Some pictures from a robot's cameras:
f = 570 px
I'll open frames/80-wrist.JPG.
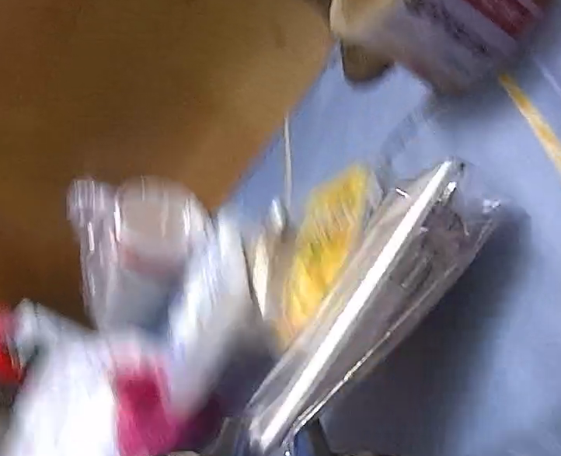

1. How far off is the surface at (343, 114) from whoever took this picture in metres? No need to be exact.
Roughly 0.33 m.
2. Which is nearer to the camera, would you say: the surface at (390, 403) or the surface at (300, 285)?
The surface at (390, 403).
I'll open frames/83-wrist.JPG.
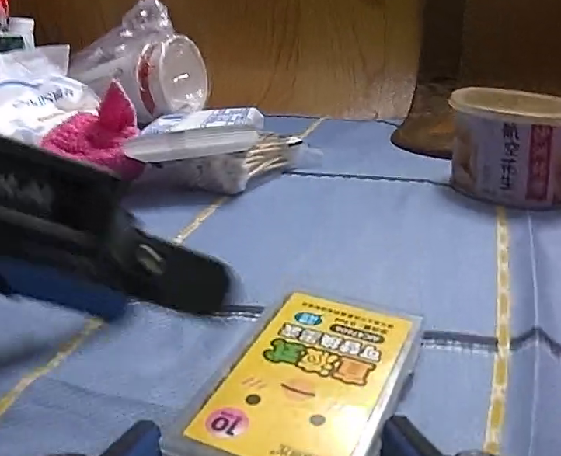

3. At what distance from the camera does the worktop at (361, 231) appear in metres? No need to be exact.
Roughly 0.28 m.
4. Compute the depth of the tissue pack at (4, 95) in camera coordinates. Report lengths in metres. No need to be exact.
Roughly 0.38 m.
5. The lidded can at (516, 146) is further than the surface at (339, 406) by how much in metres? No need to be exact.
Roughly 0.15 m.
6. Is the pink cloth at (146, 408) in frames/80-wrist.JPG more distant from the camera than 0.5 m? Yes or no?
No.
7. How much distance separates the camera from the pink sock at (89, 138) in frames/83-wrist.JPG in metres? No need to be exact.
Roughly 0.33 m.
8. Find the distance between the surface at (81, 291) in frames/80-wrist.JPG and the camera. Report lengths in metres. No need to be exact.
Roughly 0.63 m.
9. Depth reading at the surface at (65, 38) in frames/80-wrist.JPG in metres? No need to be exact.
Roughly 0.46 m.
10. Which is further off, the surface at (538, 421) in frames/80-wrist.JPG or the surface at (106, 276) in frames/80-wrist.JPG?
The surface at (106, 276) in frames/80-wrist.JPG.
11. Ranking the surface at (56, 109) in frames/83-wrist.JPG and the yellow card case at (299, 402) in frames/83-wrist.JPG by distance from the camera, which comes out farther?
The surface at (56, 109) in frames/83-wrist.JPG.
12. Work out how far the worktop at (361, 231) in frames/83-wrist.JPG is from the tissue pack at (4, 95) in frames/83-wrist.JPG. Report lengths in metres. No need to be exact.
Roughly 0.28 m.
